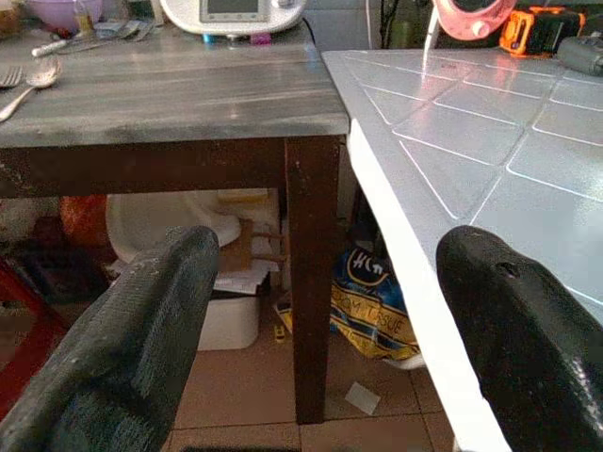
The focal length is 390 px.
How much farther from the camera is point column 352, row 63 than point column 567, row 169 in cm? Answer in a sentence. Point column 352, row 63 is 29 centimetres farther back.
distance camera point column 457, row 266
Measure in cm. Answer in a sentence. The depth is 9 centimetres.
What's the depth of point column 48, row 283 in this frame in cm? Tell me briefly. About 108 centimetres.
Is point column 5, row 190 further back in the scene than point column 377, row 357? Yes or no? no
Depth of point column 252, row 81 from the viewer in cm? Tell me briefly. 49 centimetres from the camera.
